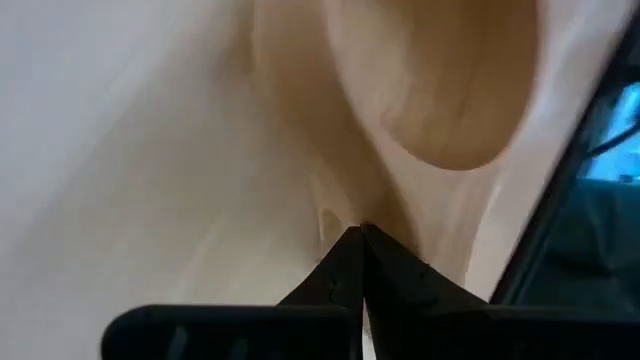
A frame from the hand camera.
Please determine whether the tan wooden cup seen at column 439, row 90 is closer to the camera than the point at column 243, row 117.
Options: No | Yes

No

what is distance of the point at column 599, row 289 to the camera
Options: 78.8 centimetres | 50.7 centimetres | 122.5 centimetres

50.7 centimetres

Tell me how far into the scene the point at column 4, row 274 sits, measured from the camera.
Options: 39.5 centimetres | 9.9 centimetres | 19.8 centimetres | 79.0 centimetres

9.9 centimetres

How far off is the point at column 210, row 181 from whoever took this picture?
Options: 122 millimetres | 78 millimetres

122 millimetres

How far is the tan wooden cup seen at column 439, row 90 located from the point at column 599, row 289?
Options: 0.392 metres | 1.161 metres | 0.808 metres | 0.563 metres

0.563 metres

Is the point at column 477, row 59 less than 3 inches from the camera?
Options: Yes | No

No

